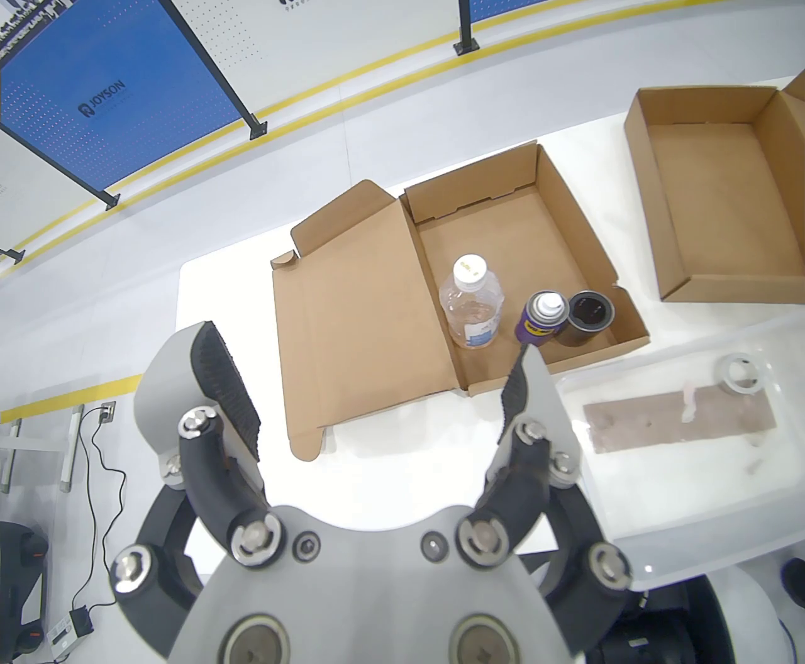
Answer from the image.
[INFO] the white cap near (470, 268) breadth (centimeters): 3.0
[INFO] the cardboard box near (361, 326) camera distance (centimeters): 44.9
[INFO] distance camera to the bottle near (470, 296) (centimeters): 29.6
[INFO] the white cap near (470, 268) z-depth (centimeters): 27.4
